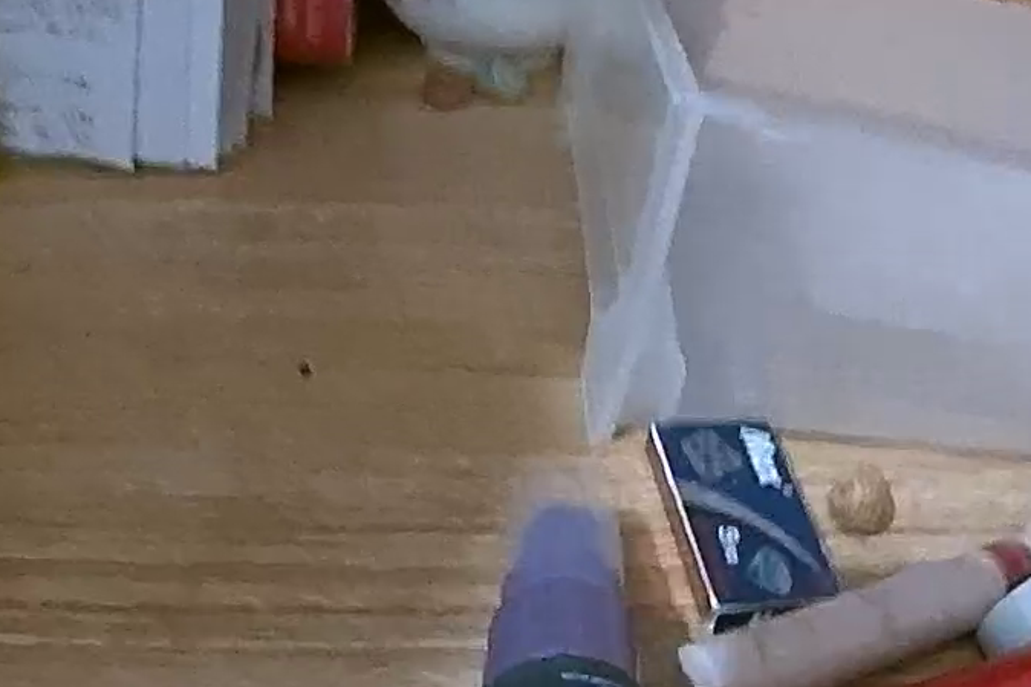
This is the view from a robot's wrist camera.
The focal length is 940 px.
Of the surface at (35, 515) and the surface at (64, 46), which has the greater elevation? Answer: surface at (64, 46)
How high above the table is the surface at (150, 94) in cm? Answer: 3
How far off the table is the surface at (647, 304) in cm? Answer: 4
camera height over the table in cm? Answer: 14
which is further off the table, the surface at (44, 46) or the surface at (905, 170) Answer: surface at (905, 170)
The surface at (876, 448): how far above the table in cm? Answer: 0
